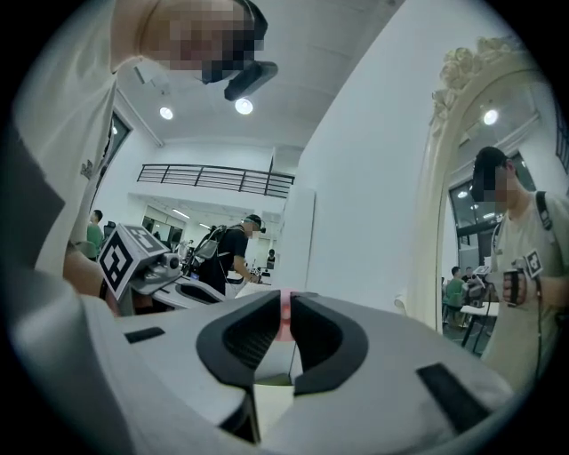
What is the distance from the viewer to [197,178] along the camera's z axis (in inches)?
145.73

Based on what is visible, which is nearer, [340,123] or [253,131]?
[340,123]

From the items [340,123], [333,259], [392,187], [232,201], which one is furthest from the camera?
[232,201]

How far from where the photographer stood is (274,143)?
4008 millimetres

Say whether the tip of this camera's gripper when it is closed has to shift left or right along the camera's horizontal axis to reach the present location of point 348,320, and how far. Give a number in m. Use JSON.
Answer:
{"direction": "right", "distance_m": 0.038}

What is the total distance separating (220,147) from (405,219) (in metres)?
5.290

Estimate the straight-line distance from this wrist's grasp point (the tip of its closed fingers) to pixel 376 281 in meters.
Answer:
0.380

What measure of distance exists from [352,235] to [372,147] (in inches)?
14.13

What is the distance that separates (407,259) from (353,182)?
0.426 meters

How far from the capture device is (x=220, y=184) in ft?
12.234

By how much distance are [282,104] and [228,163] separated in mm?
2460

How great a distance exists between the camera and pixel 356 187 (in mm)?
532

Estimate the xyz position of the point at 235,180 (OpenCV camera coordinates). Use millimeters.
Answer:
(-1488, -1341, 3789)

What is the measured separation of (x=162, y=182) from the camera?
3601 mm

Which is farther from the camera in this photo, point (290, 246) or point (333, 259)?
point (290, 246)

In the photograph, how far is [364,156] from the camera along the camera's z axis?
19.11 inches

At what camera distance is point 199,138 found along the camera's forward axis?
3.840m

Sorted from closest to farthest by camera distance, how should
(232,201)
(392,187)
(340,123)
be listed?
1. (392,187)
2. (340,123)
3. (232,201)

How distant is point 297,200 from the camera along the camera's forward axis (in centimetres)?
120.1

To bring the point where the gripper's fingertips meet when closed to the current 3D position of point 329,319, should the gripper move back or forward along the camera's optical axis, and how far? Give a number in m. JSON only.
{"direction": "back", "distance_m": 0.048}

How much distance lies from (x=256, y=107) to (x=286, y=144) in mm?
1482

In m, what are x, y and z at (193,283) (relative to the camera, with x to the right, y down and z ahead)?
(-0.136, 0.087, 0.168)

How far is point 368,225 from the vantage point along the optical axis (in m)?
0.425

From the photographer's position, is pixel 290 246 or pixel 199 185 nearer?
pixel 290 246

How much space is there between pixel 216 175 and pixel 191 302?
176.94 inches

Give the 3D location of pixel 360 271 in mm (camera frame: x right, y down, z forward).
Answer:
(268, 163, 427)

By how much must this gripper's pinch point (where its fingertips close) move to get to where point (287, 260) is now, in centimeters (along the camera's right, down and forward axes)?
(3.0, 23.6, 97.1)
